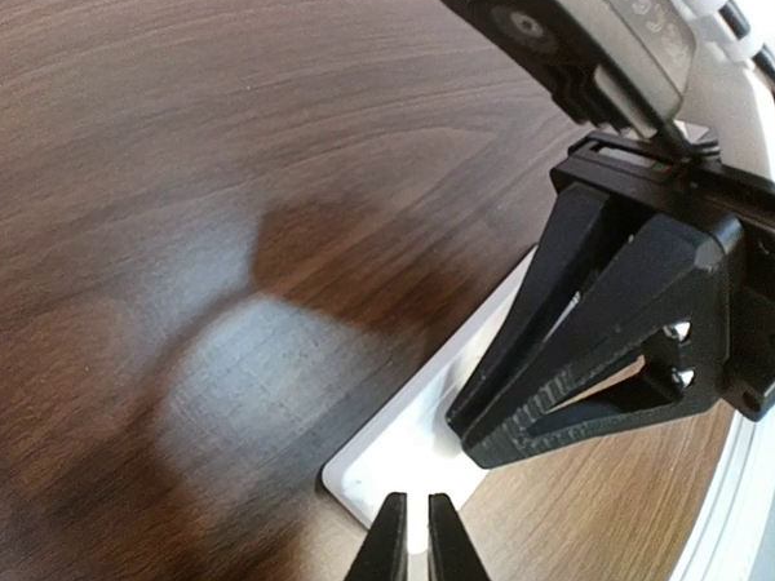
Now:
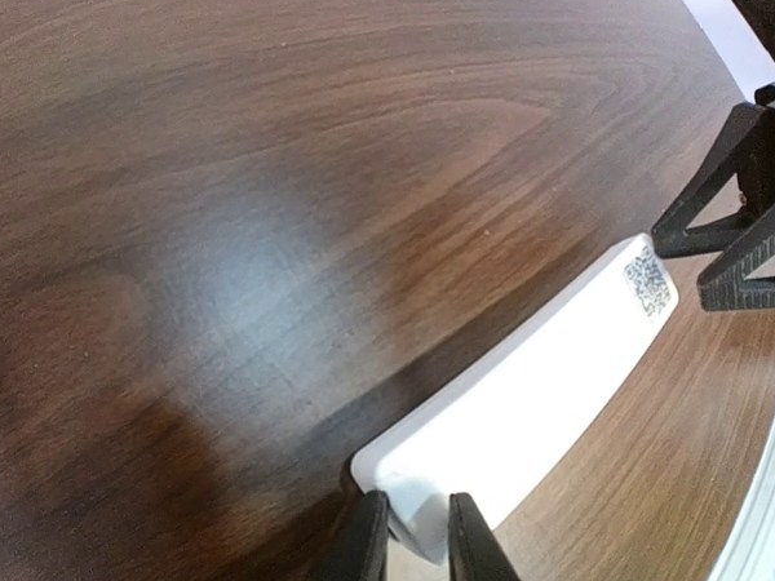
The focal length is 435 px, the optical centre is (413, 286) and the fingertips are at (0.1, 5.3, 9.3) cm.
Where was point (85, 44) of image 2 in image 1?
[72, 90]
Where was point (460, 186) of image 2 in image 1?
[410, 210]
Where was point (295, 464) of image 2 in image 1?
[271, 459]
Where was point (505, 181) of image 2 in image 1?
[452, 203]
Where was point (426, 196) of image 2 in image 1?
[379, 221]
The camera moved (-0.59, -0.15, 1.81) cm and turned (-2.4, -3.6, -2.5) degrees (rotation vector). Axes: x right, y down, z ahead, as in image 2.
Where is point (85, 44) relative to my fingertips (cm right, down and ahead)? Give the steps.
Same point in image 1: (72, 90)
Lens distortion: too large to triangulate
Depth by eye ≈ 9.8 cm
Right of the camera ≈ -10.6 cm
Down from the camera ≈ -7.9 cm
Offset = (right, down, depth) − fingertips = (-10.6, -7.9, 9.8) − (0.1, 5.3, 9.3) = (-10.7, -13.2, 0.5) cm
Between the fingers? no
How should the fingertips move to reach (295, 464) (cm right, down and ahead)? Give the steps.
Same point in image 1: (271, 459)
Lens distortion: significant, but it mostly cancels in the depth
Corrected for the turn = (271, 459) rotated by (2.4, 3.6, 2.5) degrees = (296, 430)
Shift in y = 430 − 464 = -34 px
Pixels from centre = 430 − 286 = 144 px
Depth = (focal length × move down − pixels from centre × move ahead) / shift = (435 × (-0.15) − 144 × 1.81) / (-34) = (-65.25 − 260.64) / (-34) = -325.89 / (-34) = 9.6 cm
Right of the camera ≈ -2.8 cm
Down from the camera ≈ 4.3 cm
Offset = (right, down, depth) − fingertips = (-2.8, 4.3, 9.6) − (0.1, 5.3, 9.3) = (-2.9, -1.0, 0.3) cm
Between the fingers? maybe
